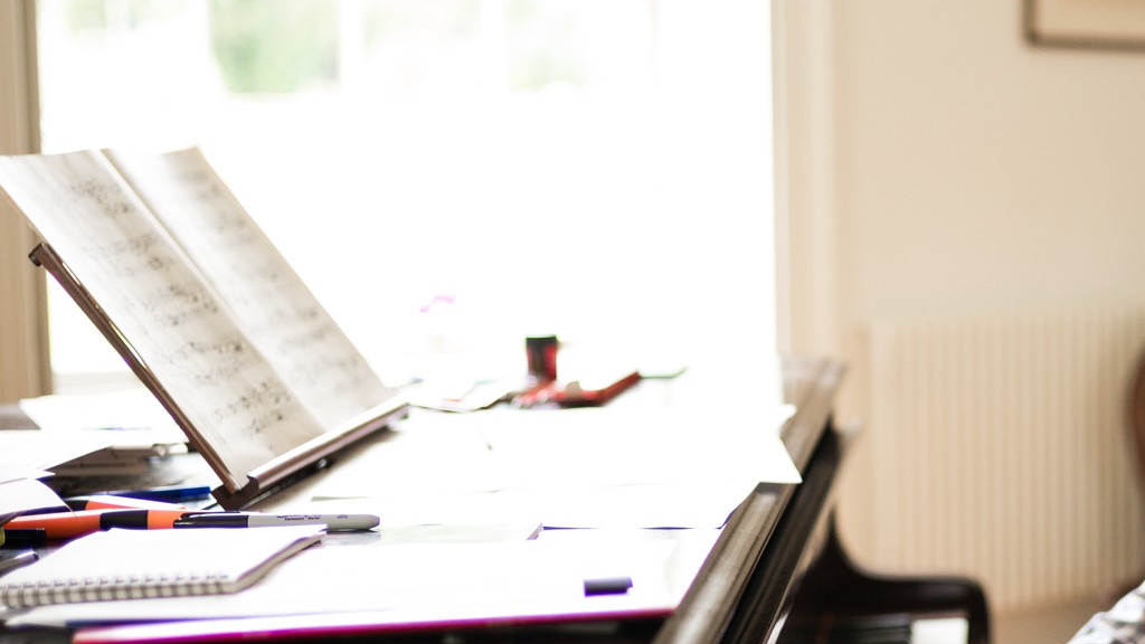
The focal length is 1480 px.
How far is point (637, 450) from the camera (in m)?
1.369
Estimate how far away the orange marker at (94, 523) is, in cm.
110.1
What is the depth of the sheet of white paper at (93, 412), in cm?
168.6
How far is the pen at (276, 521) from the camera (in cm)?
108.6
